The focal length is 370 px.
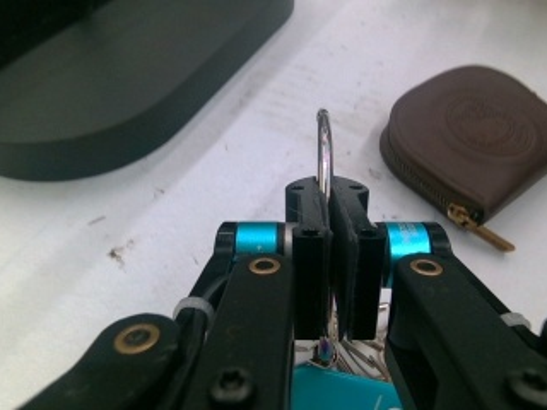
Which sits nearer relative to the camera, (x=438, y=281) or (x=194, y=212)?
(x=438, y=281)

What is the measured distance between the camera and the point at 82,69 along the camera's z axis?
258mm

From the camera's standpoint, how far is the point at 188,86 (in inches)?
8.57

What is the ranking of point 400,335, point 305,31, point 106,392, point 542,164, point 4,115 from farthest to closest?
point 305,31 → point 4,115 → point 542,164 → point 400,335 → point 106,392

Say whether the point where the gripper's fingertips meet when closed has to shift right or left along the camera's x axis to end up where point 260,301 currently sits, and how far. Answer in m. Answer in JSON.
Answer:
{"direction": "left", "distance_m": 0.017}

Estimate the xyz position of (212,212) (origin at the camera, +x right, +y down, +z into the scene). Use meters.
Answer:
(-0.031, 0.004, 0.196)

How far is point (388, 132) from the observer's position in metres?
0.207

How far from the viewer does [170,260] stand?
18.1cm

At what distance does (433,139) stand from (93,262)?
18.3 centimetres

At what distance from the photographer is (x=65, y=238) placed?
18.5cm

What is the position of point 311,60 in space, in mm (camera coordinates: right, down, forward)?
(29, -108, 276)

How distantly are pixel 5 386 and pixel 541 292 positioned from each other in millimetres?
240

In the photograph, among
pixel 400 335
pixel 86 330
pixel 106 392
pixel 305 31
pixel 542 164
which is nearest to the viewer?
pixel 106 392

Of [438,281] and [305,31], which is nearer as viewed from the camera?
[438,281]

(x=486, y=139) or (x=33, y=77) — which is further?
(x=33, y=77)

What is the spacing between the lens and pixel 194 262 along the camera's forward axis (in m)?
0.180

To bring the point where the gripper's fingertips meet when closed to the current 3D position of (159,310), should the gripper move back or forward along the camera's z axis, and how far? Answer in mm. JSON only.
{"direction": "forward", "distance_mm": 54}

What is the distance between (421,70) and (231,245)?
249mm

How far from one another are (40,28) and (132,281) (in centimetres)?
21.8

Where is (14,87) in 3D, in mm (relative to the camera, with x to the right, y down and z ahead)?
(-165, -75, 243)

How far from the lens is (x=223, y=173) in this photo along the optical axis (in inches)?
8.34

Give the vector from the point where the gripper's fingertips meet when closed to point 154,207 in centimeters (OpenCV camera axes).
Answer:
(-7.7, -0.6, 8.4)

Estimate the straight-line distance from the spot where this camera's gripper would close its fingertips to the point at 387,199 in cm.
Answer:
10.6

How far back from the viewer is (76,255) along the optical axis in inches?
7.09

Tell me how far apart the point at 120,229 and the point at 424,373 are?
16.0cm

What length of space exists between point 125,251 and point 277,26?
21.0 cm

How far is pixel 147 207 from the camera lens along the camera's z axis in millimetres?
197
